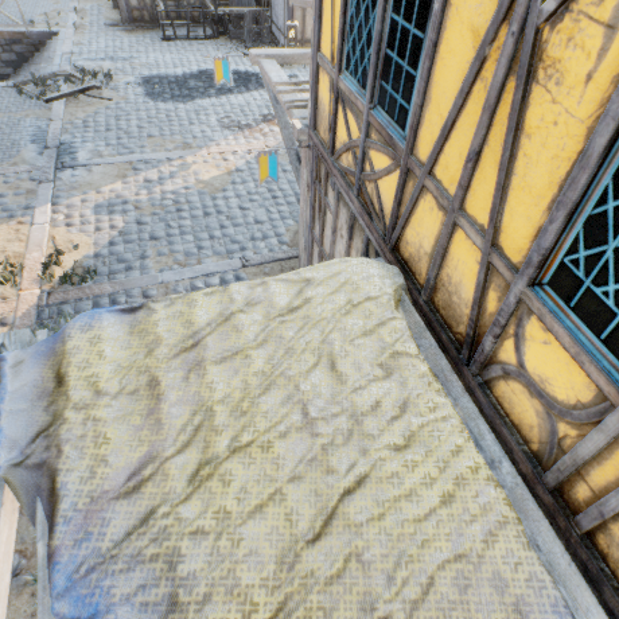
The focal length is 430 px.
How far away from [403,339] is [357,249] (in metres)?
1.93

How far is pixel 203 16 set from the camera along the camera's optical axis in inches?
585

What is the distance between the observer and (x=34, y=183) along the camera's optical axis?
9.37 metres

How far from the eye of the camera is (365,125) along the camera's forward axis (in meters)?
3.77

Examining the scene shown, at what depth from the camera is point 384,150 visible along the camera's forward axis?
11.7 feet

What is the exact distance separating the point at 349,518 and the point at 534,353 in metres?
1.38

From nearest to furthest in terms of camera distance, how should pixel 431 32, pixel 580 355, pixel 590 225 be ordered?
pixel 590 225
pixel 580 355
pixel 431 32

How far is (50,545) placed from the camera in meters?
2.37

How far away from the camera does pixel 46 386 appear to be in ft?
9.66

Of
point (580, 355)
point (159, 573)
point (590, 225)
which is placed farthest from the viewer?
point (159, 573)

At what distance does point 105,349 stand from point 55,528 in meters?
1.06

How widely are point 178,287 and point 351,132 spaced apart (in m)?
4.57

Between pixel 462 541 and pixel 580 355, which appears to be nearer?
pixel 580 355

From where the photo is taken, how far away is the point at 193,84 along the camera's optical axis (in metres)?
13.0

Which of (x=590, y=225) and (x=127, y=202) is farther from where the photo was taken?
(x=127, y=202)

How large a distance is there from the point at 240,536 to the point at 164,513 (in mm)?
414

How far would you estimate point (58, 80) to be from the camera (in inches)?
489

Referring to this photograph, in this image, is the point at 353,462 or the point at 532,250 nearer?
the point at 532,250

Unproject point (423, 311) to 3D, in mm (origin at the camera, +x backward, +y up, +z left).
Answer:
(-3513, -3, -955)

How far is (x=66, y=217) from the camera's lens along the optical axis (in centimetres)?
871

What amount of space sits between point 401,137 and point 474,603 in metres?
3.00

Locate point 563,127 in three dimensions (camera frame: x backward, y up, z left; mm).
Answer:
(-1840, 857, -1192)

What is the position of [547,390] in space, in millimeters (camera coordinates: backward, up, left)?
(-2398, -456, -1362)
